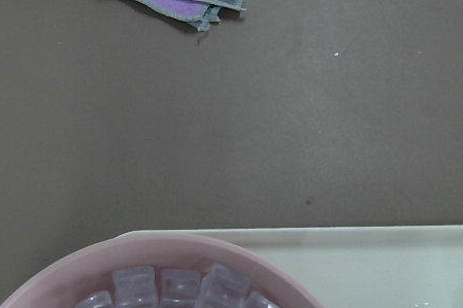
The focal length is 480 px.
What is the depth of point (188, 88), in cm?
37.4
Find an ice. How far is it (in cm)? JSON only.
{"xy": [136, 291], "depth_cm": 25.6}
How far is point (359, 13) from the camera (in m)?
0.382
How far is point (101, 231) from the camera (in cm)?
34.2
